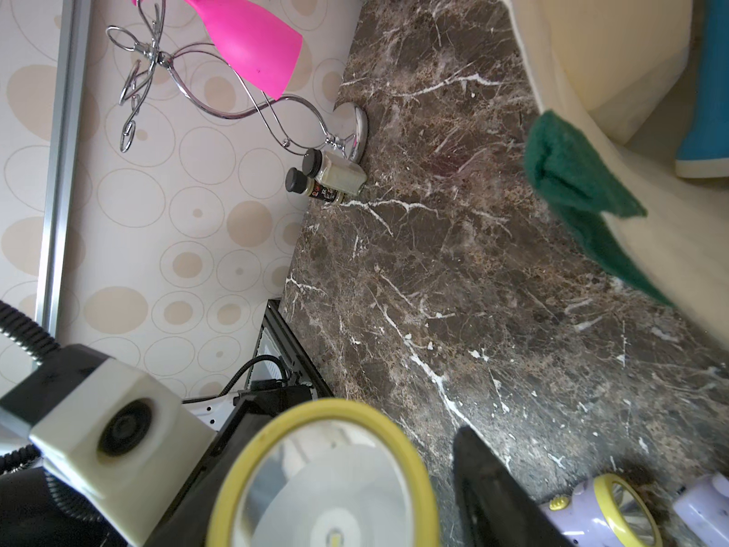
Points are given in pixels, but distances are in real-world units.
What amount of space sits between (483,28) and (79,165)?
25.86 inches

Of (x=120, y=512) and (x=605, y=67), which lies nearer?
(x=120, y=512)

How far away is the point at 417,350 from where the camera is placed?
413 mm

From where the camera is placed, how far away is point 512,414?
313 mm

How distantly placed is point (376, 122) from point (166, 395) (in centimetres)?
51.3

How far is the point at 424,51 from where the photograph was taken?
463mm

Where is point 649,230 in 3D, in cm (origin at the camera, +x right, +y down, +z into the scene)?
(9.1, -1.3, 10.0)

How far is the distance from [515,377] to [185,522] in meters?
0.32

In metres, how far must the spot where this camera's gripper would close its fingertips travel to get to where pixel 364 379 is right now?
0.41

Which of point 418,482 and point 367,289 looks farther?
point 367,289

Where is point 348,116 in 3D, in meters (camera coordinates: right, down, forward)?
(-0.030, -0.273, 0.568)

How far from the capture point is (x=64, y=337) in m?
0.59

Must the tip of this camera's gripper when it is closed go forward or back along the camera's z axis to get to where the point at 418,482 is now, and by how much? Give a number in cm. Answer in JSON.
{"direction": "back", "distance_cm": 2.3}

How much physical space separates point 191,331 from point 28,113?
0.46 m

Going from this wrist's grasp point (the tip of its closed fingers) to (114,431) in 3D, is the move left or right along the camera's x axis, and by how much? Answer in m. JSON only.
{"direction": "left", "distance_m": 0.090}

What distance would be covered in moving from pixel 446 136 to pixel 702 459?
373 millimetres

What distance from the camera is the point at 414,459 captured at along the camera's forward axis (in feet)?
0.25

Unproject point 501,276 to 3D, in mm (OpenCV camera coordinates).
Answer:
(149, 3, 337)

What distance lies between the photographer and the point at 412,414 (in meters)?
0.41

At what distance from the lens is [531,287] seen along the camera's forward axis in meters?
0.31

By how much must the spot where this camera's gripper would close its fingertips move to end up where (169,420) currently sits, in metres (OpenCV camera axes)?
(-0.084, 0.010, 0.037)

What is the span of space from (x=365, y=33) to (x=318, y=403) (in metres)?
0.69

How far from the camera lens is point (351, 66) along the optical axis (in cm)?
61.8

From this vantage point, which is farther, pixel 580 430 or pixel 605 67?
pixel 580 430

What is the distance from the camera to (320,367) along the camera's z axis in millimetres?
592

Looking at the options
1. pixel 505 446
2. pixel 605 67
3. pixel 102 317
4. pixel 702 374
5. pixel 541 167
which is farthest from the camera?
pixel 102 317

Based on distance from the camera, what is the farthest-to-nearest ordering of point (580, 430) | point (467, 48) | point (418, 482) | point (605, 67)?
point (467, 48) > point (580, 430) > point (605, 67) > point (418, 482)
